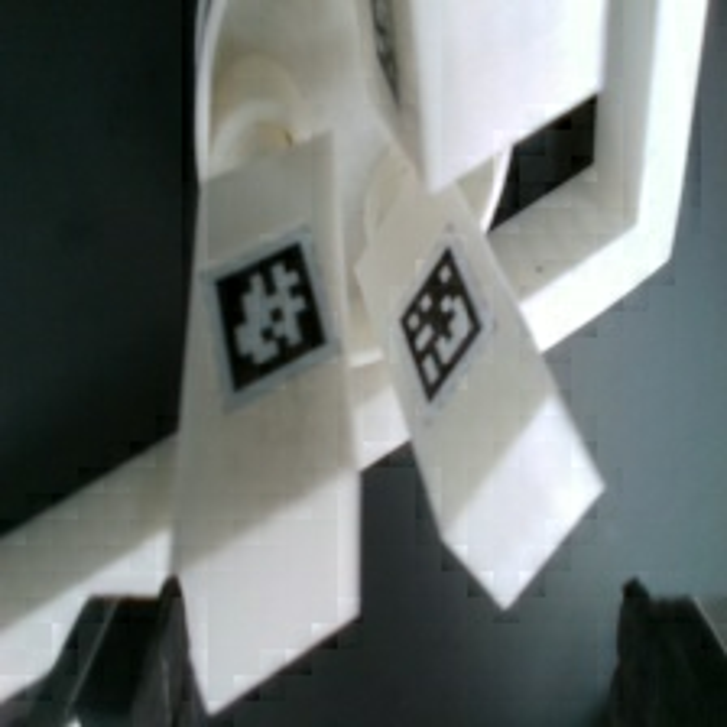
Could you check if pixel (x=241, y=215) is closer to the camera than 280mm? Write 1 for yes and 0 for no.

1

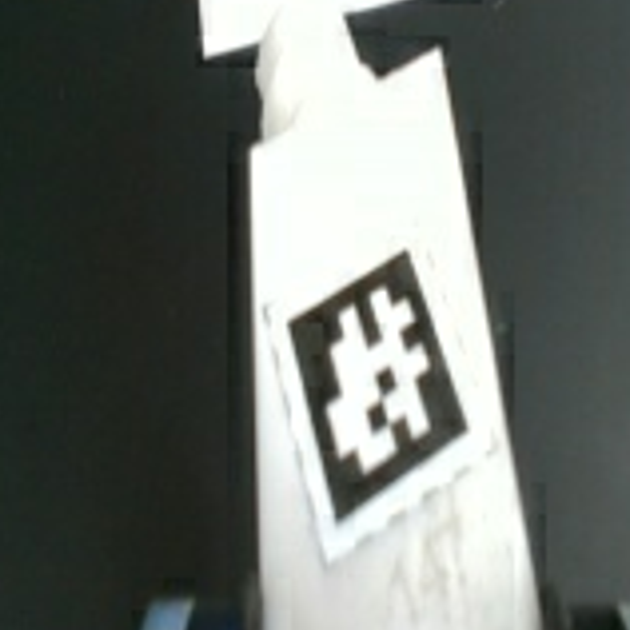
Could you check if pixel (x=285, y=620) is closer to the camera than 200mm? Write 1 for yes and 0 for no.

1

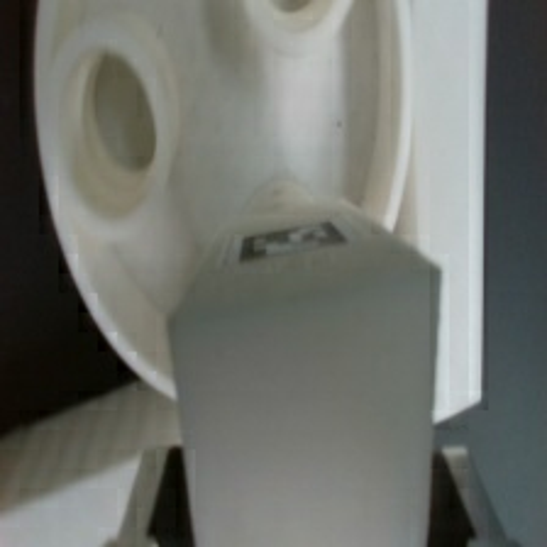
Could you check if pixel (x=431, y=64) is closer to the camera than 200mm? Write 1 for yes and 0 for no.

1

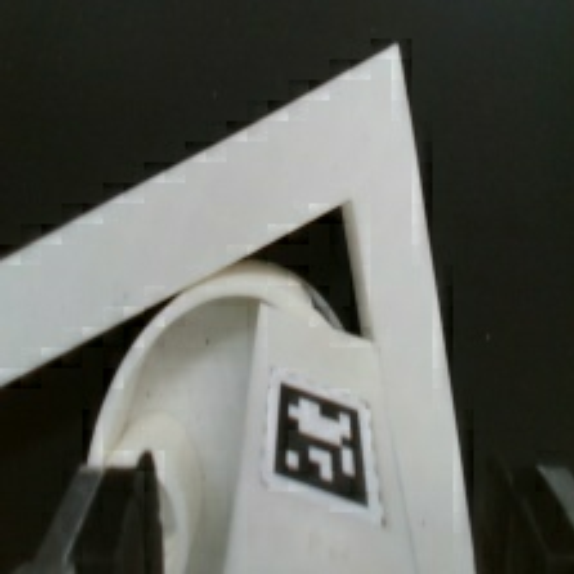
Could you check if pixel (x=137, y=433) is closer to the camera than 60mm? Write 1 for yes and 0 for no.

0

